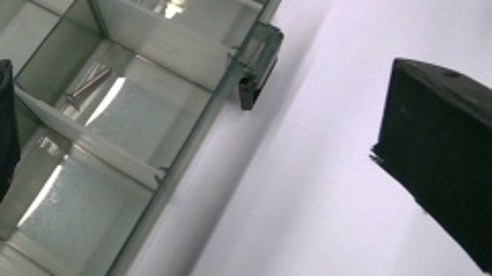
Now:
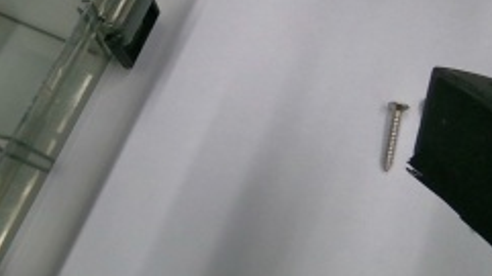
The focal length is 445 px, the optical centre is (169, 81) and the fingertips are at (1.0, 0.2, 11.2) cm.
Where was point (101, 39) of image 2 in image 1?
[236, 82]
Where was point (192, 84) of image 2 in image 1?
[305, 131]
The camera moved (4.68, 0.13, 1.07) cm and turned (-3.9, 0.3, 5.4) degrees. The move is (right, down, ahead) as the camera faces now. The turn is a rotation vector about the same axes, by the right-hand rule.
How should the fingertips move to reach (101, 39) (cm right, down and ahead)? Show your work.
In image 1: (236, 82)
Lens distortion: small
With the camera's turn undone = (236, 82) rotated by (3.9, -0.3, -5.4) degrees = (232, 46)
Parallax in x = 232 − 101 = 131 px
Pixels from centre = 232 − 169 = 63 px
Depth = (focal length × move right − pixels from centre × move ahead) / parallax = (445 × 4.68 − 63 × 1.07) / 131 = (2082.6 − 67.41) / 131 = 2015.19 / 131 = 15.4 cm
Right of the camera = (x − centre x) × depth / focal length = (101 − 169) × 15.4 / 445 = -2.4 cm
Down from the camera = (y − centre y) × depth / focal length = (39 − 81) × 15.4 / 445 = -1.5 cm
From the fingertips = (right, down, depth) − fingertips = (-2.4, -1.5, 15.4) − (1.0, 0.2, 11.2) = (-3.4, -1.7, 4.2) cm
Would the fingertips close on that exact spot? no
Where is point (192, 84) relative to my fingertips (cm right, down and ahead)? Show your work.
In image 1: (305, 131)
Lens distortion: small
With the camera's turn undone = (305, 131) rotated by (3.9, -0.3, -5.4) degrees = (305, 88)
Parallax in x = 305 − 192 = 113 px
Pixels from centre = 305 − 169 = 136 px
Depth = (focal length × move right − pixels from centre × move ahead) / parallax = (445 × 4.68 − 136 × 1.07) / 113 = (2082.6 − 145.52) / 113 = 1937.08 / 113 = 17.1 cm
Right of the camera = (x − centre x) × depth / focal length = (192 − 169) × 17.1 / 445 = 0.9 cm
Down from the camera = (y − centre y) × depth / focal length = (84 − 81) × 17.1 / 445 = 0.1 cm
From the fingertips = (right, down, depth) − fingertips = (0.9, 0.1, 17.1) − (1.0, 0.2, 11.2) = (-0.1, -0.1, 5.9) cm
Would the fingertips close on that exact spot? no
